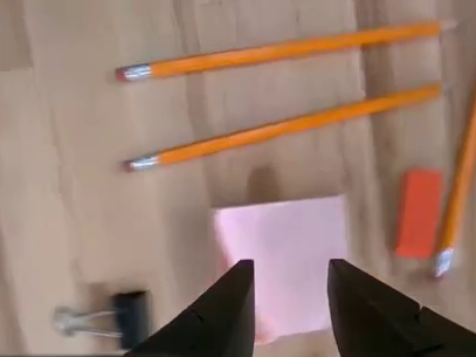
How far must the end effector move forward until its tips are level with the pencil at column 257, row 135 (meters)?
About 0.115 m along the axis.

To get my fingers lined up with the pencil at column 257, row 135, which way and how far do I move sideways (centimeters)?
It comes to 1.2 cm to the left.

